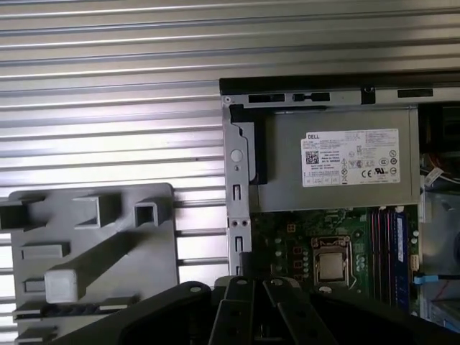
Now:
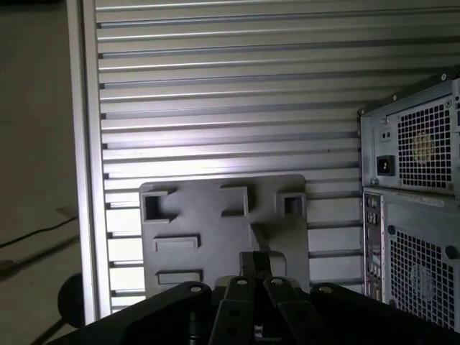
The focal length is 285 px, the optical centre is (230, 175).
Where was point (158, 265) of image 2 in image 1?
[25, 273]
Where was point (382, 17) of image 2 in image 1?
[247, 23]
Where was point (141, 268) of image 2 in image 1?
[12, 276]
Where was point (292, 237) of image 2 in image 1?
[158, 245]
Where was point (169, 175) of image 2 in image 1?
[38, 183]
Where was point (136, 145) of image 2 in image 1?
[5, 154]
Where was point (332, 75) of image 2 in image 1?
[197, 83]
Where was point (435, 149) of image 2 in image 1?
hidden
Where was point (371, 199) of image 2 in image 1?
hidden
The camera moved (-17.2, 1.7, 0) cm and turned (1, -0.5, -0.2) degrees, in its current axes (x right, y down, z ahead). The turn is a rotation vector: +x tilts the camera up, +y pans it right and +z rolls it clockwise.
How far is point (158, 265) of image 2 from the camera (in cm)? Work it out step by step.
In image 1: (25, 273)
Lens distortion: small
Corrected for the turn = (25, 273) rotated by (-1, 0.5, 0.2) degrees = (27, 277)
Parallax in x = 27 - 158 = -131 px
Pixels from centre = 27 - 230 = -203 px
Depth = (focal length · move right - pixels from centre · move ahead) / parallax = (285 · (-17.2) - (-203) · 0) / (-131) = (-4902 - 0) / (-131) = -4902 / (-131) = 37.4 cm
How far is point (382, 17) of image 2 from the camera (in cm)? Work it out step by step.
In image 1: (247, 23)
Lens distortion: small
Corrected for the turn = (247, 23) rotated by (-1, 0.5, 0.2) degrees = (250, 29)
Parallax in x = 250 - 382 = -132 px
Pixels from centre = 250 - 230 = 20 px
Depth = (focal length · move right - pixels from centre · move ahead) / parallax = (285 · (-17.2) - 20 · 0) / (-132) = (-4902 - 0) / (-132) = -4902 / (-132) = 37.1 cm
